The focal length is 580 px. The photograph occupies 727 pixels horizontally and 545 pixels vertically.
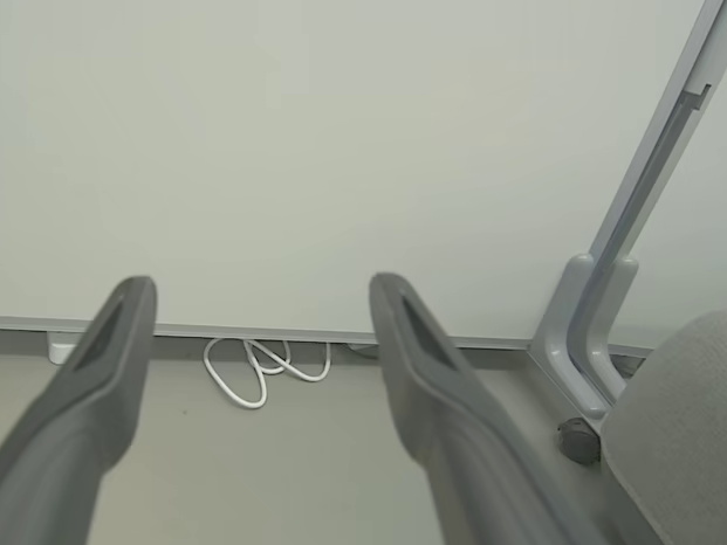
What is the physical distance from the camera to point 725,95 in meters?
0.814

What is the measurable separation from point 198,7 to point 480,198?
438mm

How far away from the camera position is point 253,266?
2.502ft

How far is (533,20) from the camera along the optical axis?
0.688m

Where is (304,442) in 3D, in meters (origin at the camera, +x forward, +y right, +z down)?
(0.765, -0.078, 0.228)

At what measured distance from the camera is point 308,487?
70.7 centimetres

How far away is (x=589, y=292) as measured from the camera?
96.4 centimetres

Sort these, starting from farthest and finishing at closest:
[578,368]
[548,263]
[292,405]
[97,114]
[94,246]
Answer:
[578,368]
[548,263]
[292,405]
[94,246]
[97,114]

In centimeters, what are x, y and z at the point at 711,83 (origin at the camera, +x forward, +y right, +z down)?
(79.8, 45.3, -24.9)

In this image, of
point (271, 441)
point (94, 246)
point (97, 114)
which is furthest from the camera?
point (271, 441)

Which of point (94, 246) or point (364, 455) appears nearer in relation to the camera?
point (94, 246)

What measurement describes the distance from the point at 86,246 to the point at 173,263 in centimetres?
11.3

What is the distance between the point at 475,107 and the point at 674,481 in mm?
461

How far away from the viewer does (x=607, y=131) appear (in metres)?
0.798

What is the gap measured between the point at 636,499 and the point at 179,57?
27.17 inches

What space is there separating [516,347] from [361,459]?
0.353 meters

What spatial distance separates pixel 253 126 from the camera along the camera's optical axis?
0.662m

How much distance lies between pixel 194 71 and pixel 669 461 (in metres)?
0.646

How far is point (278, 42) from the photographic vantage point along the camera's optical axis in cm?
62.1

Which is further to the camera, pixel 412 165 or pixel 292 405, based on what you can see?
pixel 292 405

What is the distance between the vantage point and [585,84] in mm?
752

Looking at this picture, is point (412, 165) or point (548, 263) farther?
point (548, 263)

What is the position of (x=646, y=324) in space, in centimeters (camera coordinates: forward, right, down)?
(102.6, 46.9, 8.6)
